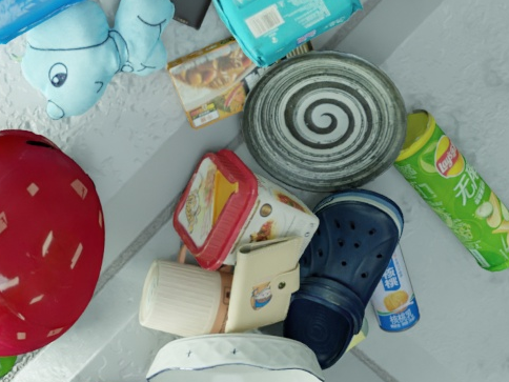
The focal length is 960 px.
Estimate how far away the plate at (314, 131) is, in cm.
104.5
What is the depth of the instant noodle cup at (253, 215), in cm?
106.6
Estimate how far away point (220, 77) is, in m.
1.02
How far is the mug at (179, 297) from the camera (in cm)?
110.4
